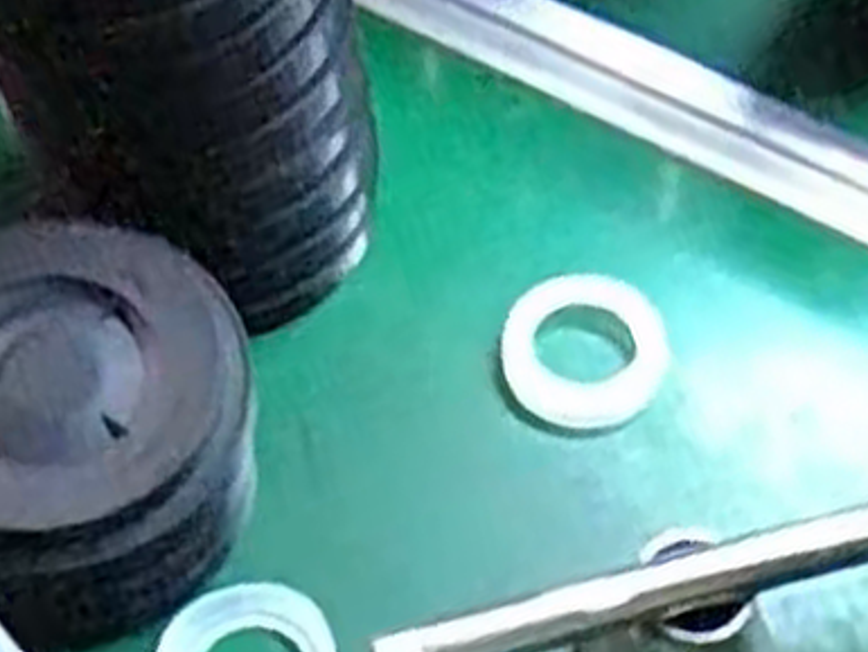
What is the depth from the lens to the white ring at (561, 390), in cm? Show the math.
Edges: (497, 354), (670, 354)
True span parallel to the image plane ≈ 6.2 cm
Apparent span = 670 − 497 = 173 px
Focal length ≈ 1740 px
Distance from the camera = focal length × true span / apparent span = 1740 × 6.2 / 173 = 62.4 cm
